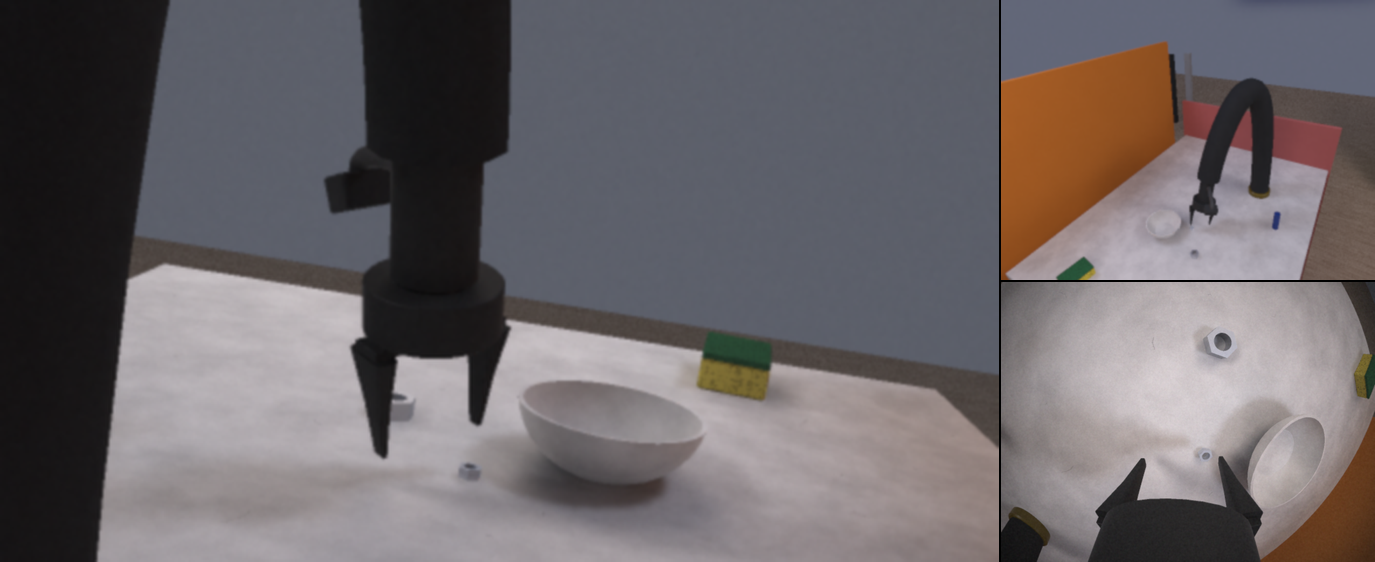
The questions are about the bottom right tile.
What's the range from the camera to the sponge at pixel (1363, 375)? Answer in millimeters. 172 mm
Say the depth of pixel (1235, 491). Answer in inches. 3.5 in
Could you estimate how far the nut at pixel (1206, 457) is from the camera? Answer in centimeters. 16.9 cm
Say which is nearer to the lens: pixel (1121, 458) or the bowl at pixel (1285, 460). pixel (1121, 458)
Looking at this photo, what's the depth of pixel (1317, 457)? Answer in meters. 0.170 m
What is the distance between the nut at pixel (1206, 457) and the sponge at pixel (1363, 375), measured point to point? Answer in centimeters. 33.9 cm
